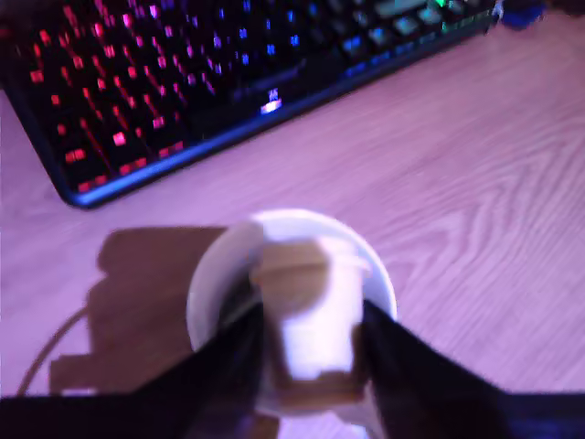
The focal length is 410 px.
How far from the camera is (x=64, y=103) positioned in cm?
23.2

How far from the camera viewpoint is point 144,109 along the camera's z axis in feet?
0.787

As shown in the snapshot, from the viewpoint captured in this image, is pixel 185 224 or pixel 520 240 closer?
pixel 185 224

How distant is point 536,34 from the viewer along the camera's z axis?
1.222 ft

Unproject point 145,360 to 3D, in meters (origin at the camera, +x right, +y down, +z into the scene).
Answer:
(-0.079, 0.072, 0.218)

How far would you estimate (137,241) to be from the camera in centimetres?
24.5

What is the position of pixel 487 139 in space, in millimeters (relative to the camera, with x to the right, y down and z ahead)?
(145, -63, 313)

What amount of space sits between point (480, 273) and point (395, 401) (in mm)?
196

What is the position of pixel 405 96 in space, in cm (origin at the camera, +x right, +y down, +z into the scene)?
(8.5, -9.8, 32.1)

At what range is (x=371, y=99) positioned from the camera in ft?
1.035

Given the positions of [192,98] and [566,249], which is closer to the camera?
[192,98]

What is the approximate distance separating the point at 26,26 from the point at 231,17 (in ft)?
0.406

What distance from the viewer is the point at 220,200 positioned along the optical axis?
263 mm

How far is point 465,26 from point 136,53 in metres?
0.248

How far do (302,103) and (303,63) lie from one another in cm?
2.5

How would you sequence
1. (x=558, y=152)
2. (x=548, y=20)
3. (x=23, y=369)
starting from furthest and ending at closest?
(x=548, y=20), (x=558, y=152), (x=23, y=369)

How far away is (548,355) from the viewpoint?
24.7cm

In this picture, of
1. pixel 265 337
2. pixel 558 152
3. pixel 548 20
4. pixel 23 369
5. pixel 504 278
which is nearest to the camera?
pixel 265 337

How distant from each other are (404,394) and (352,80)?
9.67 inches

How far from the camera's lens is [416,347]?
96mm

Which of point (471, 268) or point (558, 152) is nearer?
point (471, 268)

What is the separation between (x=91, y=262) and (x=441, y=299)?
0.679 feet

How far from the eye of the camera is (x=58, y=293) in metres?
0.226
